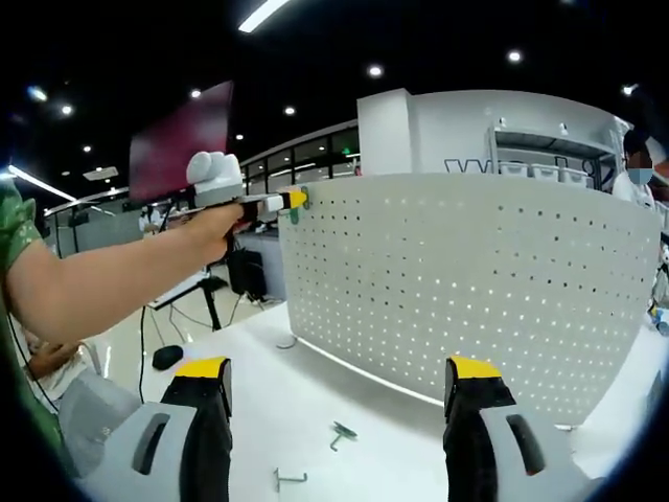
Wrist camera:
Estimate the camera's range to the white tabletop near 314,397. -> 34.8 cm
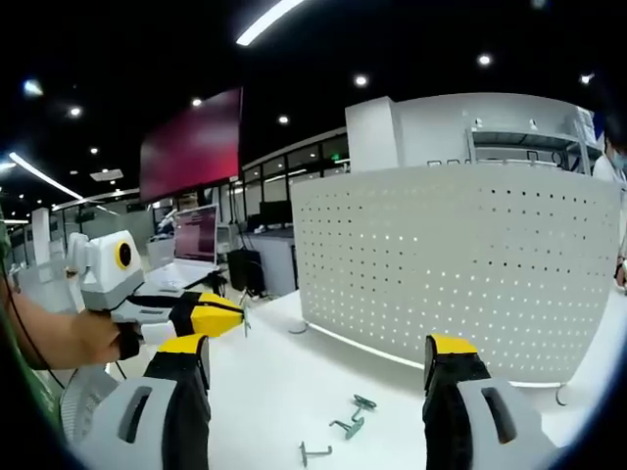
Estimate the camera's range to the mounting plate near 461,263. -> 25.5 cm
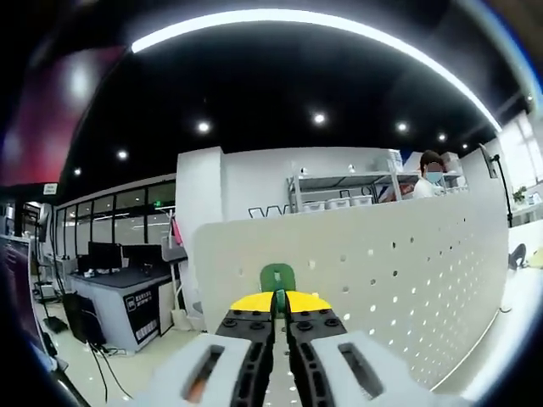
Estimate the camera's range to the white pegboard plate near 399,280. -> 12.5 cm
